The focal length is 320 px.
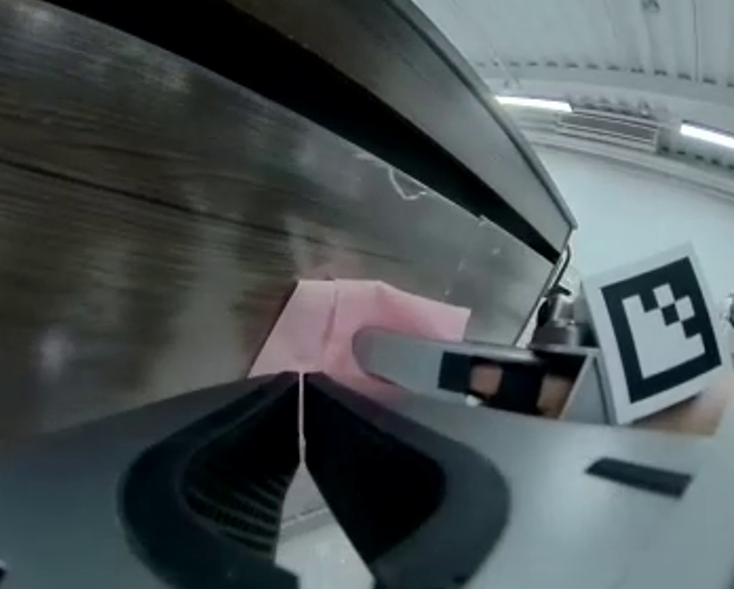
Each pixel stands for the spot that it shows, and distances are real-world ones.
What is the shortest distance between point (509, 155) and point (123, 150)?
0.32 meters

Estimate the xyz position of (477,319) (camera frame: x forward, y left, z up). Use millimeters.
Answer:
(441, -149, -36)

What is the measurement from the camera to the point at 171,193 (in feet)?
0.39

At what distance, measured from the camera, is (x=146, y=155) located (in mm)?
103

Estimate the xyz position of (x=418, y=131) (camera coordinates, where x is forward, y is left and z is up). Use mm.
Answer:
(200, -39, 107)

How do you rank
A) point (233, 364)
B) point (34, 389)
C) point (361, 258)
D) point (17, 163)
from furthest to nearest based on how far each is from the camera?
point (361, 258) > point (233, 364) > point (34, 389) > point (17, 163)

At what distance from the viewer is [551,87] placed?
319.3cm

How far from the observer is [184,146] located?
0.11 m

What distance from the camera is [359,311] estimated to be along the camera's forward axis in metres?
0.21

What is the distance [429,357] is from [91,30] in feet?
0.73

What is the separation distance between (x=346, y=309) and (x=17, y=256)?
184 mm

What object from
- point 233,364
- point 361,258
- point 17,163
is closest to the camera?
point 17,163

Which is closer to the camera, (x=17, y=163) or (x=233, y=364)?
(x=17, y=163)

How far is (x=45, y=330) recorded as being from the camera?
10.8 centimetres

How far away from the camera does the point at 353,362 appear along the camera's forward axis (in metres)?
0.22

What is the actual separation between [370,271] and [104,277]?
17.4 centimetres

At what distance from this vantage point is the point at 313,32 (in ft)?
0.39

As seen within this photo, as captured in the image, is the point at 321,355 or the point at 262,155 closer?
the point at 262,155

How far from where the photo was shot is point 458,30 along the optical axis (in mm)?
2959

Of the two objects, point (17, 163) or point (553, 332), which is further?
point (553, 332)

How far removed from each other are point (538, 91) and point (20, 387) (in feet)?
15.82

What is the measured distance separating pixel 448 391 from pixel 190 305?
0.15 metres

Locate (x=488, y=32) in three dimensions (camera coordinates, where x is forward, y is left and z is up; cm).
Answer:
(282.6, -153.7, 279.7)
